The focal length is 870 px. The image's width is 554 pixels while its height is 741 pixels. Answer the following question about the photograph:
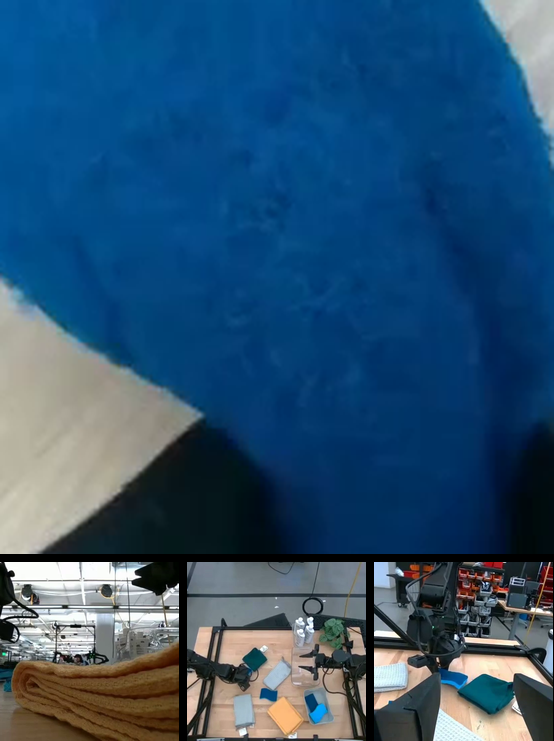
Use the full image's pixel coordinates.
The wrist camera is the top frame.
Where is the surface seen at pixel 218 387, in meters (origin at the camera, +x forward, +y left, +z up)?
(0.080, 0.005, -0.010)

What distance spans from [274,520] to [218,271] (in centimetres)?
2.5

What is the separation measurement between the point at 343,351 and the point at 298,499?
0.051ft

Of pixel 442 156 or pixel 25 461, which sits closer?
pixel 442 156

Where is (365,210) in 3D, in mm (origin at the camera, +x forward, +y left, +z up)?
(75, -8, 6)

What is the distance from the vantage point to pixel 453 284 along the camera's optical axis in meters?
0.08

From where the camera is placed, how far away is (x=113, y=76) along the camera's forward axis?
0.07 metres

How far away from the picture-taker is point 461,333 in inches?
3.09

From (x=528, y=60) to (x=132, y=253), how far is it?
0.171 ft

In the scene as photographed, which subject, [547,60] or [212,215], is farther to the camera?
[547,60]

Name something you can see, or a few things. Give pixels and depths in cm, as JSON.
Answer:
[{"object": "blue sponge", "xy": [405, 432], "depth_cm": 7.9}]

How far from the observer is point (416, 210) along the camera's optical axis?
7.6cm

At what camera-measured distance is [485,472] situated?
0.272ft

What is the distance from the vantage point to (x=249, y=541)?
0.259 ft

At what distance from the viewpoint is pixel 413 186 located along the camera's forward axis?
7.6 centimetres

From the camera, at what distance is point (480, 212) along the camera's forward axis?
77 millimetres
